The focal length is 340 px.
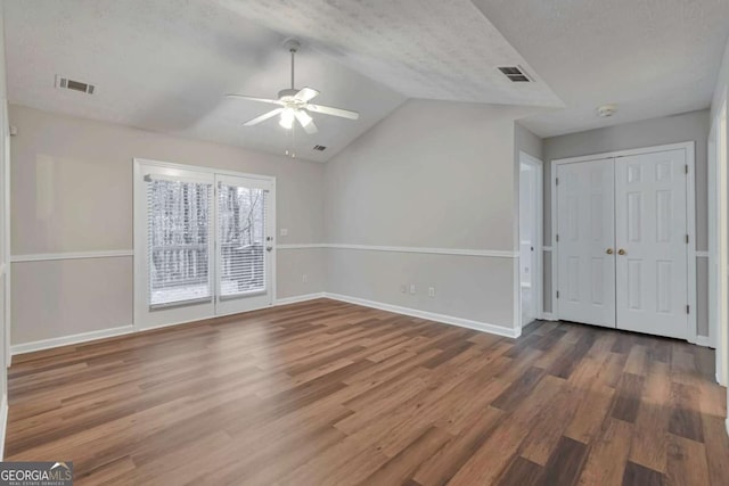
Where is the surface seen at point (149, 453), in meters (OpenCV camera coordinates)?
(-1.20, 1.18, 1.89)

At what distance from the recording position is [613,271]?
13.5 feet

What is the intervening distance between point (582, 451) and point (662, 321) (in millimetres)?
2864

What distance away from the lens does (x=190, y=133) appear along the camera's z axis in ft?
14.8

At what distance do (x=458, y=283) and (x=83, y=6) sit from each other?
446 centimetres

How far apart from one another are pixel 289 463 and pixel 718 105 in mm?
3996

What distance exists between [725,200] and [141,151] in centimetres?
569

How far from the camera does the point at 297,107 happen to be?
3115mm

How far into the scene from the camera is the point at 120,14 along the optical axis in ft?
8.63

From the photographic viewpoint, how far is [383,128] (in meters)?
5.22

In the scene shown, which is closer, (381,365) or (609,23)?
(609,23)

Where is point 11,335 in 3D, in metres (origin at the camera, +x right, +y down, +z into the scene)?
(-3.55, 0.93, 3.39)

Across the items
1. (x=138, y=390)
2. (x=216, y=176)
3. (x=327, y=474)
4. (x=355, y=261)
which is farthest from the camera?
(x=355, y=261)

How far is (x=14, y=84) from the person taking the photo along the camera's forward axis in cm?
314

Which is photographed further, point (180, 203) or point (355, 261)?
point (355, 261)

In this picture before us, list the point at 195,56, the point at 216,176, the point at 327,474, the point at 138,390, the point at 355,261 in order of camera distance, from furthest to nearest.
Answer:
1. the point at 355,261
2. the point at 216,176
3. the point at 195,56
4. the point at 138,390
5. the point at 327,474

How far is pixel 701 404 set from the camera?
7.82ft

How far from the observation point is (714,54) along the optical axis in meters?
2.34

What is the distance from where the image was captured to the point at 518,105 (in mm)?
3766

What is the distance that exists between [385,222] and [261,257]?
207 centimetres

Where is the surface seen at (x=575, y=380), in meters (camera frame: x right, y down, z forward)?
(1.75, 1.14, 2.79)

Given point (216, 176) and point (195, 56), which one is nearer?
point (195, 56)

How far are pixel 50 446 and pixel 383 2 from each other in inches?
134
